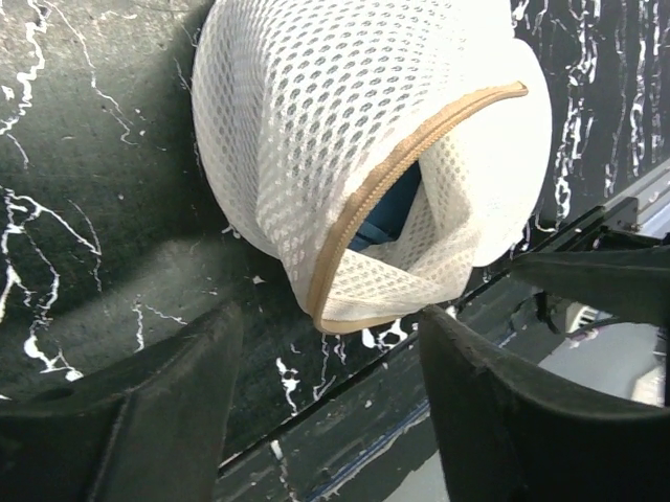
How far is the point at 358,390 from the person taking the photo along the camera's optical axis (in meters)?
0.32

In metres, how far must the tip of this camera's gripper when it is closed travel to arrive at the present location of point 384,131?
0.06

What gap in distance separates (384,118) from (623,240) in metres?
0.44

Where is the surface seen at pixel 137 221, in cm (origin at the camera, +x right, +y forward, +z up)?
(-8.9, 20.4, 1.3)

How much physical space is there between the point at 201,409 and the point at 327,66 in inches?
3.75

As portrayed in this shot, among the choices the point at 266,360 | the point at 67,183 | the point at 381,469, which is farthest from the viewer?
the point at 381,469

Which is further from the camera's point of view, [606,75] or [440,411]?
[606,75]

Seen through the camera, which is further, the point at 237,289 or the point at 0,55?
the point at 237,289

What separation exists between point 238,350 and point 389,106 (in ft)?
0.29

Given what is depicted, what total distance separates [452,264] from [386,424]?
0.18m

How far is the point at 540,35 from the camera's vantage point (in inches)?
13.95

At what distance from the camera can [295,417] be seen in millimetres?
289

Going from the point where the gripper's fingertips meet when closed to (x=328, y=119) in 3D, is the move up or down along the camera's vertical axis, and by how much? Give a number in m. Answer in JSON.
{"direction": "up", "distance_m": 0.054}

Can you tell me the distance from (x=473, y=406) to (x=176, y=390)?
60 mm

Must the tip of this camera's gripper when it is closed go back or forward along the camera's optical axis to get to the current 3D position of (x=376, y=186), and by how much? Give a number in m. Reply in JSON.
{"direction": "back", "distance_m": 0.037}

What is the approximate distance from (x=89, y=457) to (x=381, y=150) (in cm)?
8.8

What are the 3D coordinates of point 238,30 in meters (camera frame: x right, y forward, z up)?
(-0.035, 0.165, 0.081)

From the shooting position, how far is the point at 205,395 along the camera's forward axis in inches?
4.32

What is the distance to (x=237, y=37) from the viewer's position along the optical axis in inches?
6.63

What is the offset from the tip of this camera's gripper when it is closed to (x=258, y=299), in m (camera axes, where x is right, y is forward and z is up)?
(-0.040, 0.101, -0.008)

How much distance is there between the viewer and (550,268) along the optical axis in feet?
0.55

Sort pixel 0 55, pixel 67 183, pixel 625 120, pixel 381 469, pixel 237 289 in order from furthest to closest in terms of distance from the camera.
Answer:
pixel 625 120, pixel 381 469, pixel 237 289, pixel 67 183, pixel 0 55

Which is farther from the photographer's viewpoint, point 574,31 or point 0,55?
point 574,31

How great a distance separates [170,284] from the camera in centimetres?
21.9

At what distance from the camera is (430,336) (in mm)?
131

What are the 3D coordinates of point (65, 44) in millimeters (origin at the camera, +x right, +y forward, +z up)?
(-104, 174, 80)

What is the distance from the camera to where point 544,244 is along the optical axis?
0.43 metres
